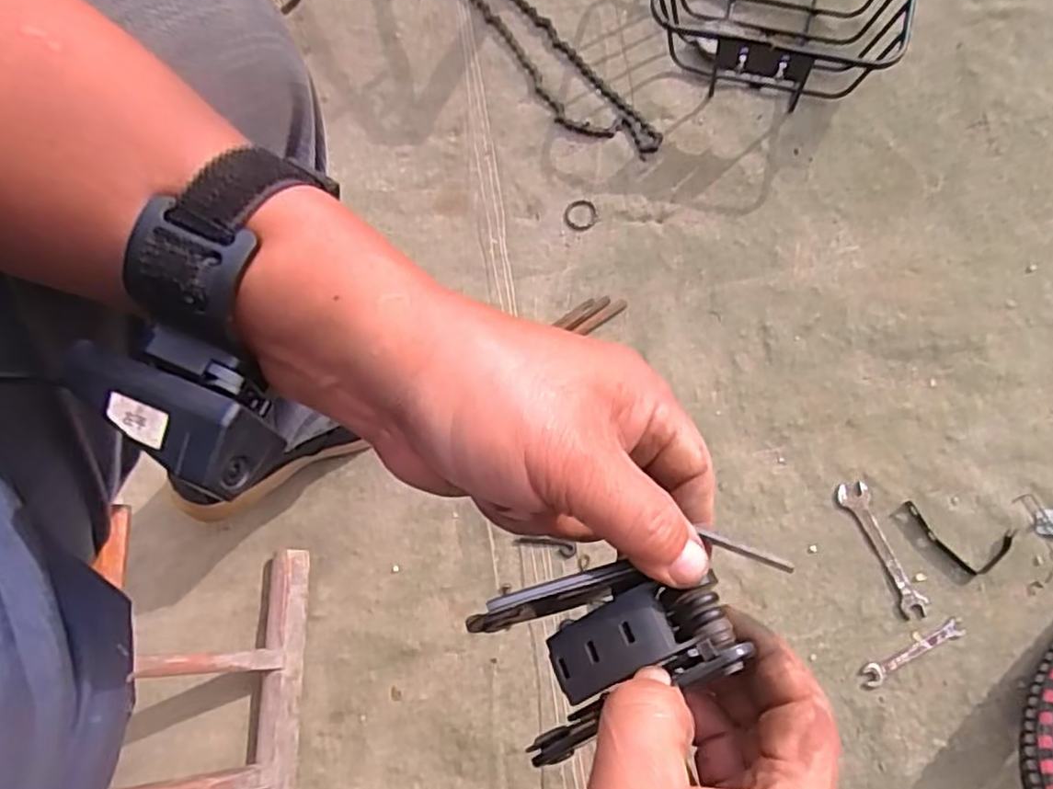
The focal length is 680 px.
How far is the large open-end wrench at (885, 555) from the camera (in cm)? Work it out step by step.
Edges: (844, 482), (918, 621)
Real span across the view: about 16.4 cm
Span in the image = sqrt((918 - 844)^2 + (621 - 482)^2) = 157 px
Depth = focal length * real span / span in the image = 680 * 16.4 / 157 = 71.0 cm
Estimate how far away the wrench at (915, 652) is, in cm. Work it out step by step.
Edges: (859, 683), (959, 622)
Real span across the view: about 12.0 cm
Span in the image = sqrt((959 - 859)^2 + (683 - 622)^2) = 117 px
Depth = focal length * real span / span in the image = 680 * 12.0 / 117 = 69.7 cm
